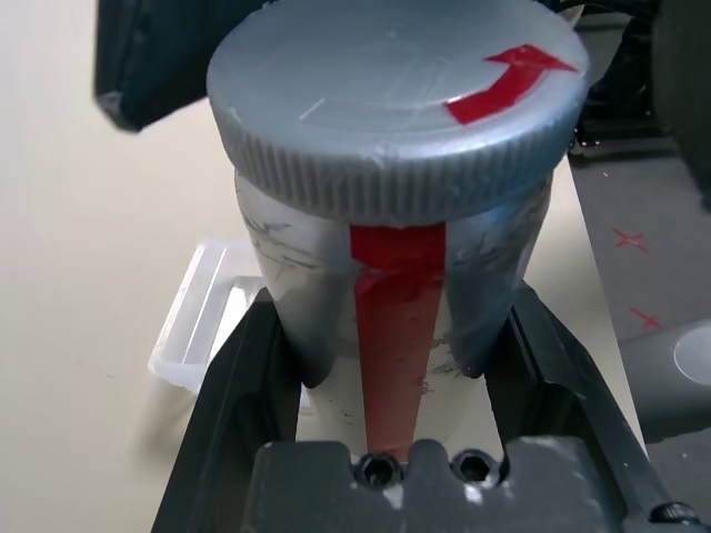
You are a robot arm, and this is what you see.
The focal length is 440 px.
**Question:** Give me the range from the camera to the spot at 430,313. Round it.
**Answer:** 3 inches

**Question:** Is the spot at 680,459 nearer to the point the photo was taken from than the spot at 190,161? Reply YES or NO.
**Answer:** NO

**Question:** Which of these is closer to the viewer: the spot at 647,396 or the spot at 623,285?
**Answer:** the spot at 647,396

